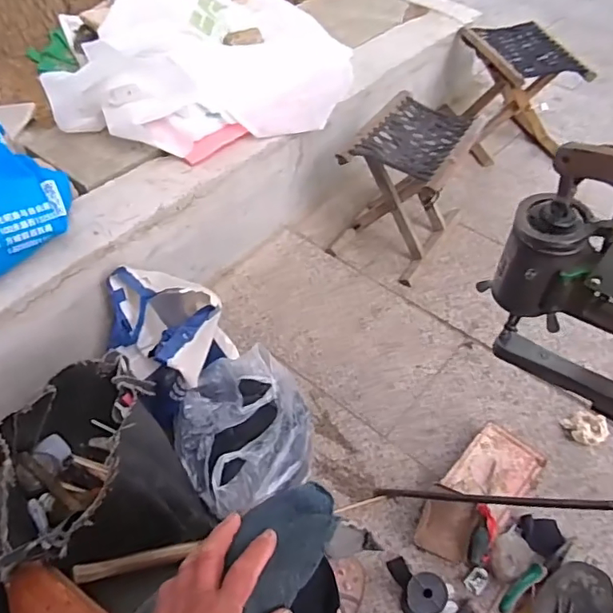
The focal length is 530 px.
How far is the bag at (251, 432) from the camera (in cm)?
88.9
